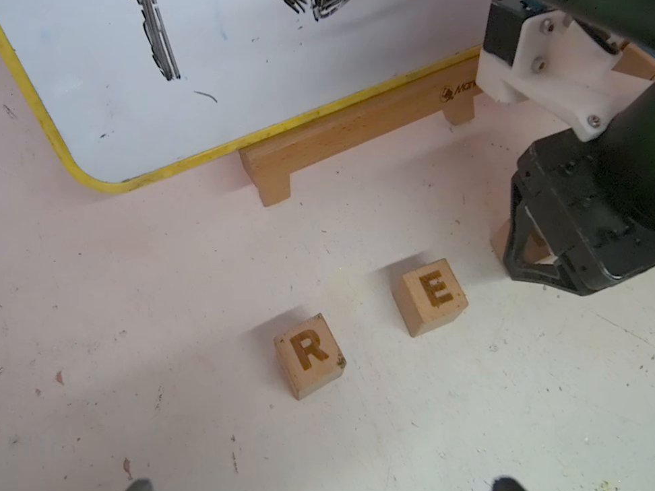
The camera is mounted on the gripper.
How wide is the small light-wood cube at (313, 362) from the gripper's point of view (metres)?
0.030 metres wide.
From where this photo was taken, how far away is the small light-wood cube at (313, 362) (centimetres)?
Approximately 23.6 centimetres.
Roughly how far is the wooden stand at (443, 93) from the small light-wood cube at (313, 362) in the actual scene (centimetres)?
My estimate is 17.6 centimetres.
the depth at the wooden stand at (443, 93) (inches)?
11.3 inches, roughly.
